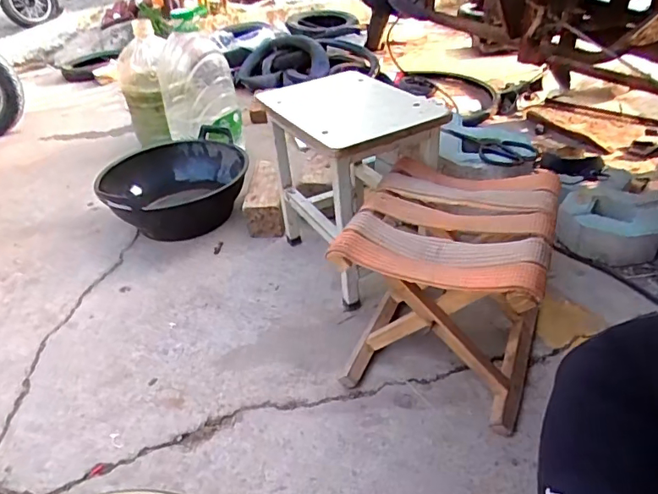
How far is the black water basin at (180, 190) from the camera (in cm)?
127.9
